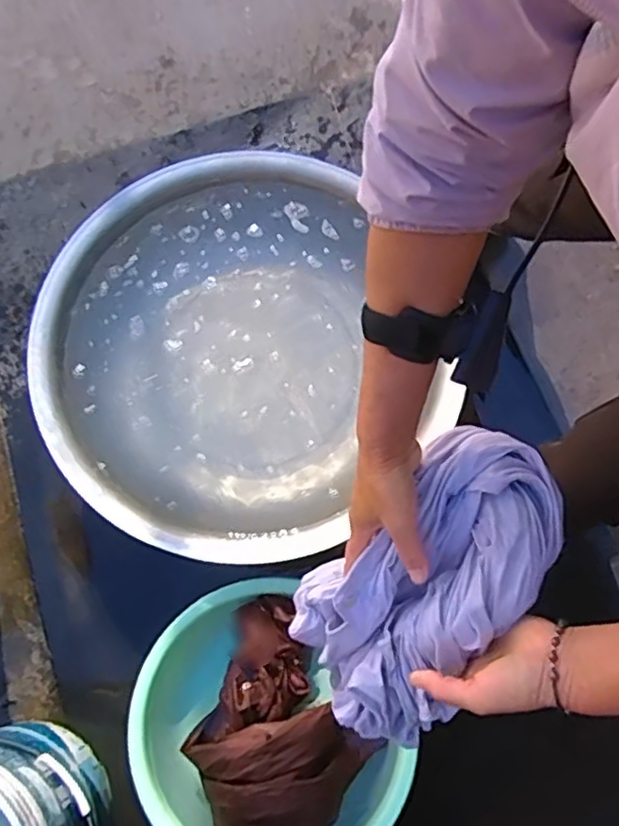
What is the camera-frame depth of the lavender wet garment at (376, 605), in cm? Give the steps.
Edges: (553, 477), (331, 706)
Actual size parallel to the image plane ≈ 26.9 cm
Size in the image = √((553 − 331)² + (706 − 477)²) = 319 px
Focal length ≈ 630 px
Depth = focal length × actual size / size in the image = 630 × 26.9 / 319 = 53.1 cm
